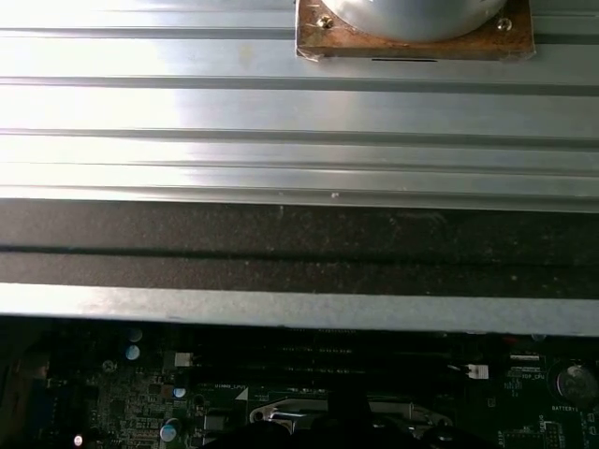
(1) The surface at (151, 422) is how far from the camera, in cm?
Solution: 19.1 centimetres
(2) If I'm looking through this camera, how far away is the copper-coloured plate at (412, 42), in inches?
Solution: 9.7 inches
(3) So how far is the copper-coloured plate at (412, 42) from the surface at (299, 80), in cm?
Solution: 7.9 centimetres
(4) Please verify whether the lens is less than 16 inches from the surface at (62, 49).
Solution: yes
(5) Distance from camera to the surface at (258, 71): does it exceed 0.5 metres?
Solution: no
